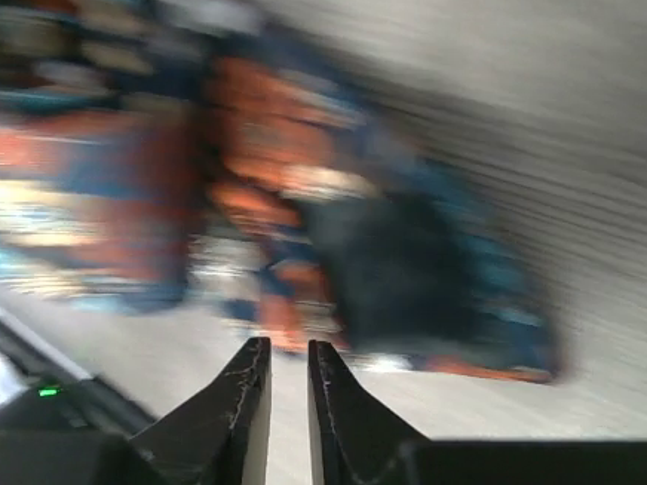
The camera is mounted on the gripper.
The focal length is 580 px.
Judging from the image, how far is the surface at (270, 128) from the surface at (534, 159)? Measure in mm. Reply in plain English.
The segment joining the surface at (270, 128) and the surface at (534, 159) has a length of 52 mm.
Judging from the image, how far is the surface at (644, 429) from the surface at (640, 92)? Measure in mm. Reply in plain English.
The segment joining the surface at (644, 429) and the surface at (640, 92) has a length of 72 mm.
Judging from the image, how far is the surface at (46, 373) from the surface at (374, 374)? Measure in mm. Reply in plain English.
The segment joining the surface at (46, 373) and the surface at (374, 374) has a length of 335 mm.
